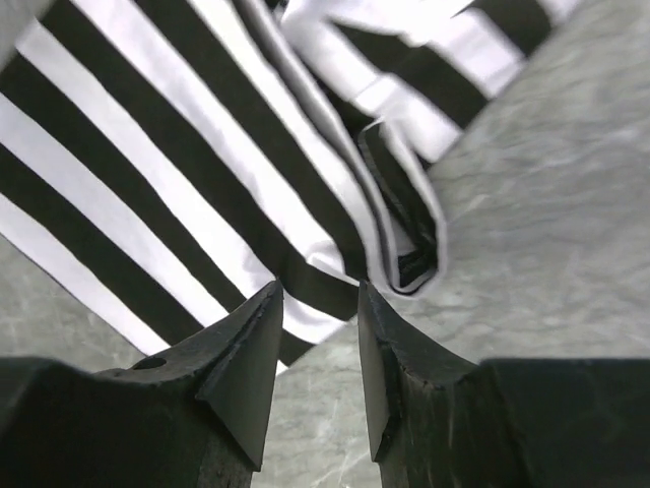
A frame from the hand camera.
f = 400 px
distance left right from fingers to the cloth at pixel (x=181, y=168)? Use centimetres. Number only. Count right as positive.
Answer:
-6.9
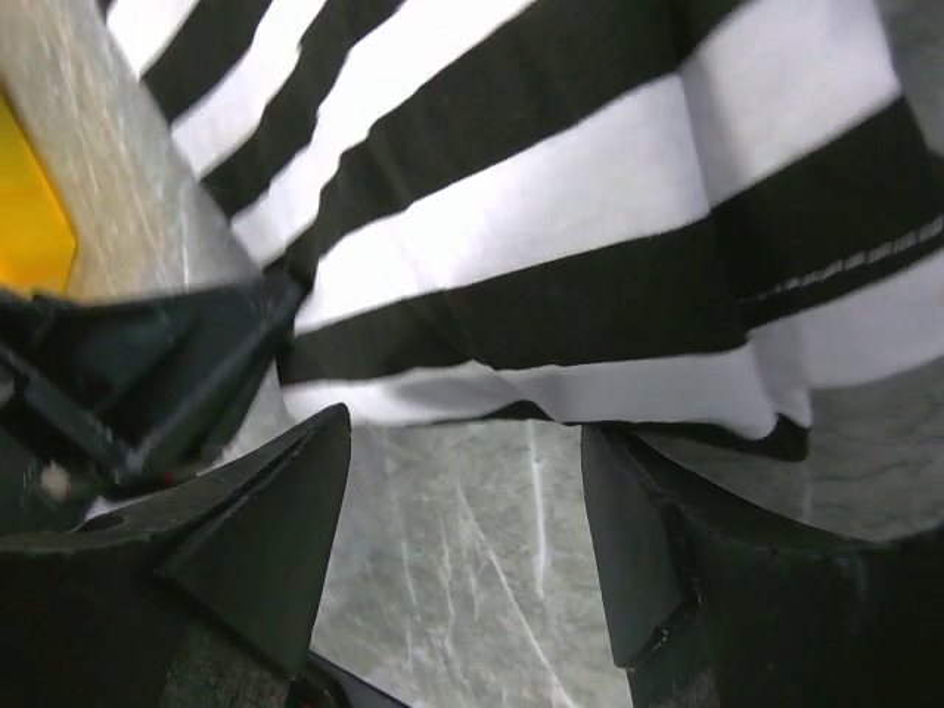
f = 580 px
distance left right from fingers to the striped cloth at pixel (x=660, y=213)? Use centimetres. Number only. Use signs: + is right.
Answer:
3.4
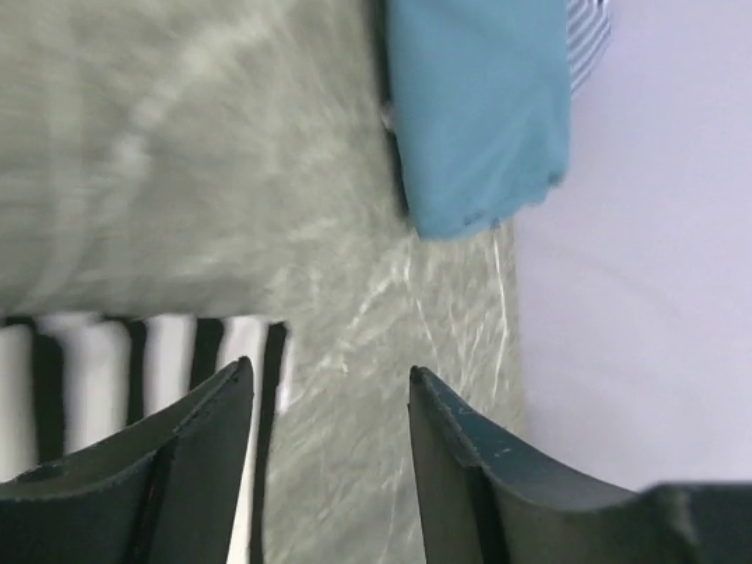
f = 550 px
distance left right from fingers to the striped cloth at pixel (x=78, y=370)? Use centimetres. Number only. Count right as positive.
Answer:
-9.1
